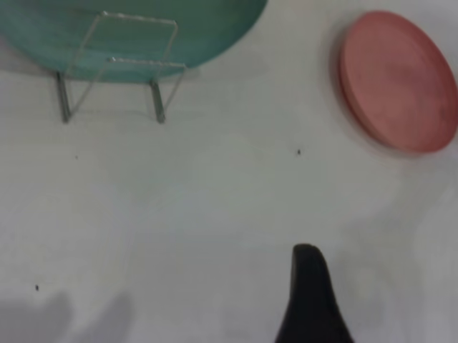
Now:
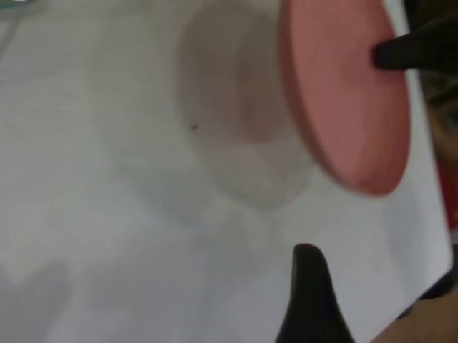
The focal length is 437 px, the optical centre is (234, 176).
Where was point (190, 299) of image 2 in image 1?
[262, 307]
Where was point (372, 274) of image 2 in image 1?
[423, 326]
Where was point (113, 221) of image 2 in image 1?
[215, 246]
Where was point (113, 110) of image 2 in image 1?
[218, 181]
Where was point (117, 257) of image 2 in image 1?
[216, 269]
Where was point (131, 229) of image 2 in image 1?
[225, 253]
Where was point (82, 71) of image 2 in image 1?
[202, 159]
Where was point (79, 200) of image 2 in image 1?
[197, 232]
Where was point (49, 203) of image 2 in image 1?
[180, 231]
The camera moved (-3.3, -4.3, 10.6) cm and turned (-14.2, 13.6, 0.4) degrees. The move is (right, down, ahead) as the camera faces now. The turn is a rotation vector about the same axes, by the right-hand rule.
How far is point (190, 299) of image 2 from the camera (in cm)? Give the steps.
In image 1: (262, 307)
Lens distortion: small
Corrected for the turn = (262, 307) rotated by (14.2, -13.6, -0.4) degrees = (158, 196)
Shift in y = 196 - 299 = -103 px
Pixels from centre = 196 - 176 = 20 px
Depth = (focal length * move down - pixels from centre * move ahead) / shift = (437 * (-4.3) - 20 * 10.6) / (-103) = (-1879.1 - 212) / (-103) = -2091.1 / (-103) = 20.3 cm
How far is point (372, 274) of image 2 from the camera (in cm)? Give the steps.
In image 1: (423, 326)
Lens distortion: small
Corrected for the turn = (423, 326) rotated by (14.2, -13.6, -0.4) degrees = (304, 205)
Shift in y = 205 - 274 = -69 px
Pixels from centre = 205 - 176 = 29 px
Depth = (focal length * move down - pixels from centre * move ahead) / shift = (437 * (-4.3) - 29 * 10.6) / (-69) = (-1879.1 - 307.4) / (-69) = -2186.5 / (-69) = 31.7 cm
